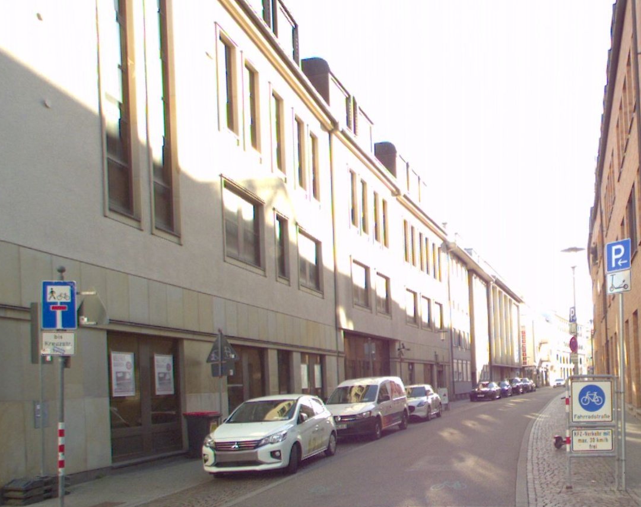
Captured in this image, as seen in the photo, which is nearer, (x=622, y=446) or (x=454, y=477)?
(x=454, y=477)

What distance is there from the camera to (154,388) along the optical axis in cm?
1339

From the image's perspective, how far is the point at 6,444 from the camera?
994cm

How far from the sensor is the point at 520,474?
333 inches

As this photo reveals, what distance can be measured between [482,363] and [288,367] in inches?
1437

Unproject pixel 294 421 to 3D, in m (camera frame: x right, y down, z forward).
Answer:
(-0.48, 3.18, 11.32)

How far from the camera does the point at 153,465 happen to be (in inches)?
501

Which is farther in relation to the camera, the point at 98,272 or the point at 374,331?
the point at 374,331

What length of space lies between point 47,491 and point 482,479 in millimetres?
6807

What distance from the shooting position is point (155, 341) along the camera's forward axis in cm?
1381

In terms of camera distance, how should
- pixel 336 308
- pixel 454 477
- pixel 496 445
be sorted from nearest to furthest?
pixel 454 477, pixel 496 445, pixel 336 308

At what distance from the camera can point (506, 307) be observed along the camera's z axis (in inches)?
2641

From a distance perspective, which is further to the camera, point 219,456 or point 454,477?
point 219,456

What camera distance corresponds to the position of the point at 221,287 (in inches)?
641

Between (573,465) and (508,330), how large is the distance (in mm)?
60553

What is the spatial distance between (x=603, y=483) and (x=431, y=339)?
100ft

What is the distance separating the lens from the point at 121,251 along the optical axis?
42.8 feet

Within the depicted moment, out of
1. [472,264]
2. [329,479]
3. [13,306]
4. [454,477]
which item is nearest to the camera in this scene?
[454,477]

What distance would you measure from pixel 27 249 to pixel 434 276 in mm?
31564

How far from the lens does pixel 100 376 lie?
1192 cm

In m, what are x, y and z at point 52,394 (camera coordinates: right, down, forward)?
(-4.32, 2.40, 10.86)

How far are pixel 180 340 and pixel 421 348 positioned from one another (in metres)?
22.8

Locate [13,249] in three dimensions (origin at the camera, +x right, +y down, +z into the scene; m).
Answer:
(-4.54, 0.08, 10.72)
